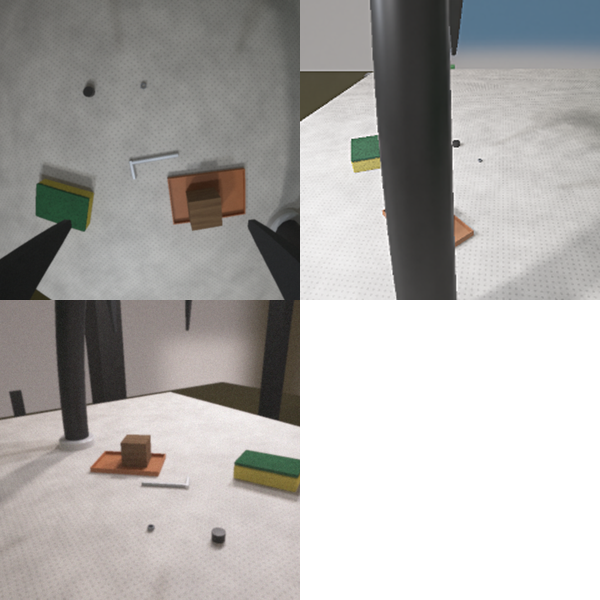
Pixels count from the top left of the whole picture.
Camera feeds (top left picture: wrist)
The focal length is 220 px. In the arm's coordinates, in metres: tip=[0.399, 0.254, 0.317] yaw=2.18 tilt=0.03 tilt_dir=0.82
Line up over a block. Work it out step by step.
Block: at (204, 208)
Where the gripper would land: (162, 151)
Gap right in the picture: about 0.067 m
Gap up in the picture: about -0.084 m
Picture right, in the arm's axes = (cos(yaw), sin(yaw)) = (cos(2.18), sin(2.18)) = (-0.572, 0.820)
Picture up, in the arm's axes = (-sin(yaw), cos(yaw)) = (-0.820, -0.572)
Move = gap right * picture right + gap up * picture up = 0.067 * (-0.572, 0.820) + (-0.084) * (-0.820, -0.572) = (0.031, 0.103) m
New position = tip + move = (0.399, 0.254) + (0.031, 0.103) = (0.430, 0.357) m
Distance to move = sqrt(0.031^2 + 0.103^2) = 0.108 m
Lined up to begin with (within 0.02 m)? 0.108 >= 0.02, so no
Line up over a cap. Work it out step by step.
Cap: at (89, 92)
Where the gripper would land: (162, 151)
Gap right in the picture: about -0.123 m
Gap up in the picture: about 0.107 m
Picture right, in the arm's axes = (cos(yaw), sin(yaw)) = (cos(2.18), sin(2.18)) = (-0.572, 0.820)
Picture up, in the arm's axes = (-sin(yaw), cos(yaw)) = (-0.820, -0.572)
Move = gap right * picture right + gap up * picture up = -0.123 * (-0.572, 0.820) + 0.107 * (-0.820, -0.572) = (-0.017, -0.162) m
New position = tip + move = (0.399, 0.254) + (-0.017, -0.162) = (0.382, 0.092) m
Distance to move = sqrt((-0.017)^2 + (-0.162)^2) = 0.163 m
Lined up to begin with (within 0.02 m)? 0.163 >= 0.02, so no
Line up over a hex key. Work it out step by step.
Hex key: at (149, 160)
Where the gripper would land: (162, 151)
Gap right in the picture: about -0.023 m
Gap up in the picture: about -0.014 m
Picture right, in the arm's axes = (cos(yaw), sin(yaw)) = (cos(2.18), sin(2.18)) = (-0.572, 0.820)
Picture up, in the arm's axes = (-sin(yaw), cos(yaw)) = (-0.820, -0.572)
Move = gap right * picture right + gap up * picture up = -0.023 * (-0.572, 0.820) + (-0.014) * (-0.820, -0.572) = (0.025, -0.011) m
New position = tip + move = (0.399, 0.254) + (0.025, -0.011) = (0.424, 0.243) m
Distance to move = sqrt(0.025^2 + (-0.011)^2) = 0.027 m
Lined up to begin with (within 0.02 m)? 0.027 >= 0.02, so no
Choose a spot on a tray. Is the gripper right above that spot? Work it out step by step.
Tray: at (217, 179)
Where the gripper would land: (162, 151)
Gap right in the picture: about 0.100 m
Gap up in the picture: about -0.053 m
Picture right, in the arm's axes = (cos(yaw), sin(yaw)) = (cos(2.18), sin(2.18)) = (-0.572, 0.820)
Picture up, in the arm's axes = (-sin(yaw), cos(yaw)) = (-0.820, -0.572)
Move = gap right * picture right + gap up * picture up = 0.100 * (-0.572, 0.820) + (-0.053) * (-0.820, -0.572) = (-0.014, 0.112) m
New position = tip + move = (0.399, 0.254) + (-0.014, 0.112) = (0.385, 0.366) m
Distance to move = sqrt((-0.014)^2 + 0.112^2) = 0.113 m
Lined up (within 0.02 m)? 0.113 >= 0.02, so no
